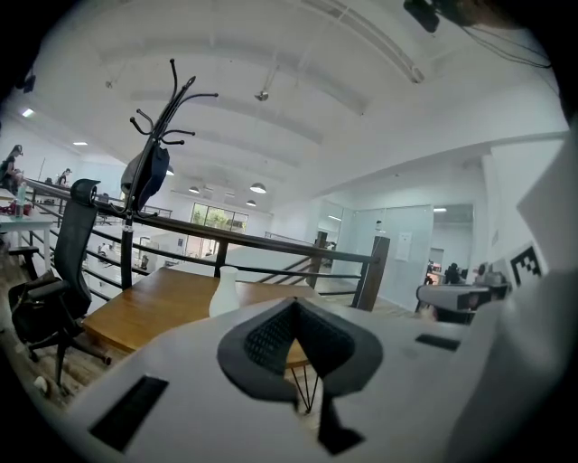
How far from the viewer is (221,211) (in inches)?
200.38

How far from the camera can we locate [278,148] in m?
3.743

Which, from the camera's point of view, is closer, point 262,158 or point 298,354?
point 298,354

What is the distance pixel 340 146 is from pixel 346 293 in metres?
2.676

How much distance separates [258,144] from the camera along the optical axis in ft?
11.884

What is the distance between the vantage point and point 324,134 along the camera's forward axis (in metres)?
3.001

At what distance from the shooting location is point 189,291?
51.3cm

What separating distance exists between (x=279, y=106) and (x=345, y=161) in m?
1.886

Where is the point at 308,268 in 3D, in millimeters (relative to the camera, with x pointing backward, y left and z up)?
(-2729, -361, -763)

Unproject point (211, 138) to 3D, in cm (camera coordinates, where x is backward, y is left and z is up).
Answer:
(-336.7, 241.7, 282.4)

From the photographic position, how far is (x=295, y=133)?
311.2 centimetres

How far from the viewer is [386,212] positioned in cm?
329.9

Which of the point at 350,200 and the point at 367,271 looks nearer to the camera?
the point at 367,271

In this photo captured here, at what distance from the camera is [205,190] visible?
4928 millimetres

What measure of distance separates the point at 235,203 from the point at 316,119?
4.132 m

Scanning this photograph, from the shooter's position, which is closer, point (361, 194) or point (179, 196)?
point (361, 194)

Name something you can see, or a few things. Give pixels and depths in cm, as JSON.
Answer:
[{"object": "pot", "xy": [224, 294], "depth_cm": 38.8}]

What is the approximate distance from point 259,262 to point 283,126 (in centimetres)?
325.2
